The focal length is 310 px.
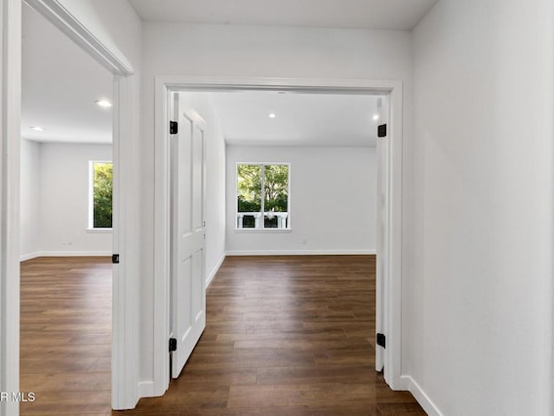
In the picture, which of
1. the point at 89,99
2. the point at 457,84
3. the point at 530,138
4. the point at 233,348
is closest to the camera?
the point at 530,138

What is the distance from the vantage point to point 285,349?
103 inches

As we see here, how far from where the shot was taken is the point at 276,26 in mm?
2074

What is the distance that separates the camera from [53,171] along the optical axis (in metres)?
6.91

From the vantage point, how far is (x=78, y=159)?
7006mm

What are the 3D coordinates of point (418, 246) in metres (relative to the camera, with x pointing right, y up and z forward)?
(0.94, -0.26, 2.03)

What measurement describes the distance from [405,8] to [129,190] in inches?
80.2

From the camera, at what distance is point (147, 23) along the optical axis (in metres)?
2.03

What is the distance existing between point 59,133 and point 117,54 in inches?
216

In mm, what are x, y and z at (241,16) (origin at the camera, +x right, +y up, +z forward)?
(-229, 1229, 1965)

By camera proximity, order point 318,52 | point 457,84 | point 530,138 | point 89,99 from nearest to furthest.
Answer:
point 530,138 < point 457,84 < point 318,52 < point 89,99

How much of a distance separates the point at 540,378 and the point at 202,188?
2617mm

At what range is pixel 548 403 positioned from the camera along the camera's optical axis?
3.57 feet

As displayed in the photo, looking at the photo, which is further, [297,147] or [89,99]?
[297,147]

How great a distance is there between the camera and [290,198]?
7.33 metres

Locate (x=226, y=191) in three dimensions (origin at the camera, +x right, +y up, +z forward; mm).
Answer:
(-1186, 379, 7218)

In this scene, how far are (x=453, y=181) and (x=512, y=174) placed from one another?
16.1 inches

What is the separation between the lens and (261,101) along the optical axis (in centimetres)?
500

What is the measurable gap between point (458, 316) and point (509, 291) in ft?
1.33

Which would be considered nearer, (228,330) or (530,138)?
(530,138)

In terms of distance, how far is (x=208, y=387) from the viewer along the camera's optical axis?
82.3 inches

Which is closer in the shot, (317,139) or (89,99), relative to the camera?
(89,99)

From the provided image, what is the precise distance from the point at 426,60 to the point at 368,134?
4.63m
